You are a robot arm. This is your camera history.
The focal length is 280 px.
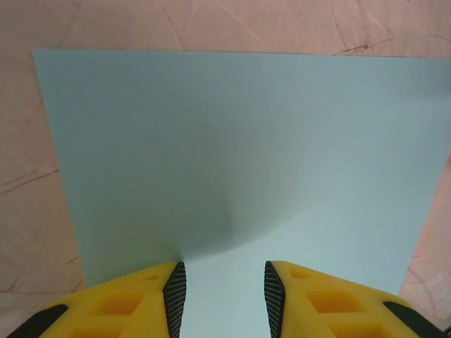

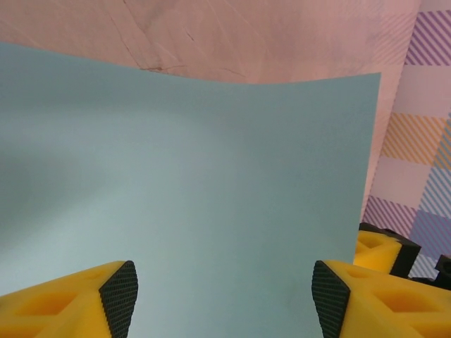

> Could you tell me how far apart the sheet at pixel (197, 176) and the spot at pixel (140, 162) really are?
1.6 inches
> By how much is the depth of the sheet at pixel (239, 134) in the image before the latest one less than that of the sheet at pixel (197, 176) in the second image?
3.0 inches
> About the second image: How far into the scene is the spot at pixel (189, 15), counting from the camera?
5.0 inches
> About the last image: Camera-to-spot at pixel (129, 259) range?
5.5 inches
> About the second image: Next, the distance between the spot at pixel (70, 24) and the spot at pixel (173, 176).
3.2 inches
